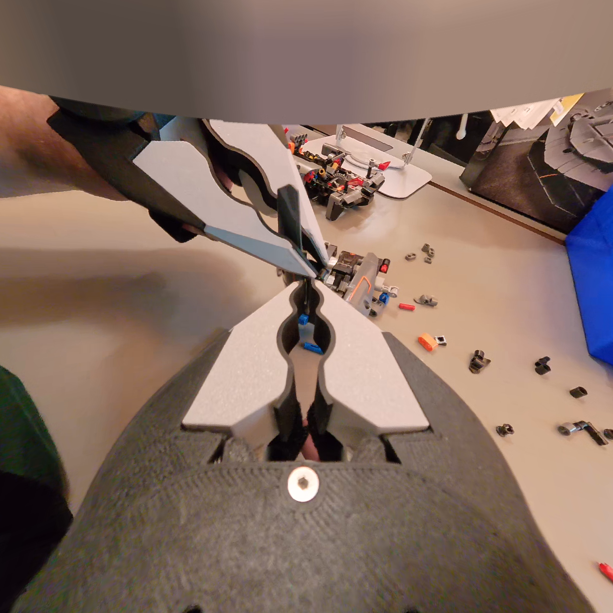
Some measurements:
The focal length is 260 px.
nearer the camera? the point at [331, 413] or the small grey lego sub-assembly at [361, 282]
The point at [331, 413].
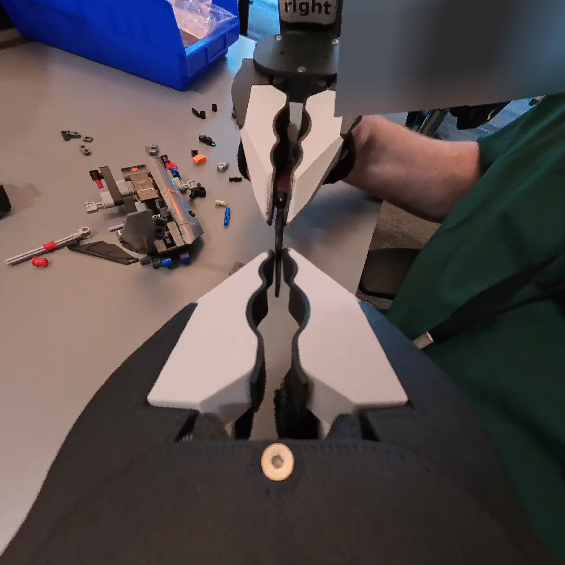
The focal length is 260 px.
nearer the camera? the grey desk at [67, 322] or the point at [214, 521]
The point at [214, 521].
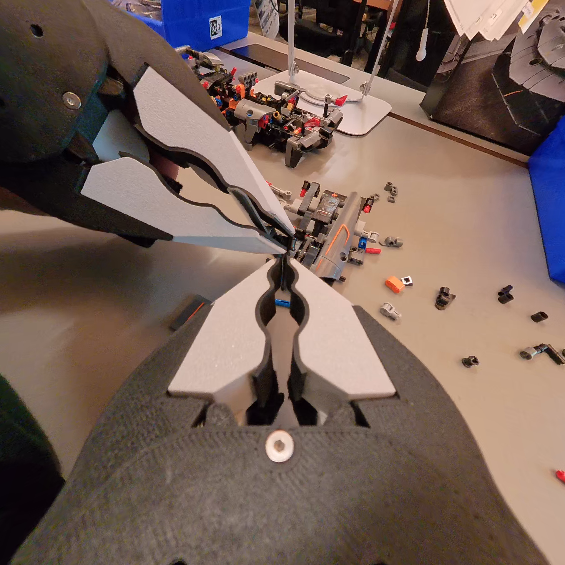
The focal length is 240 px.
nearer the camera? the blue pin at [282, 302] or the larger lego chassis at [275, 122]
The blue pin.
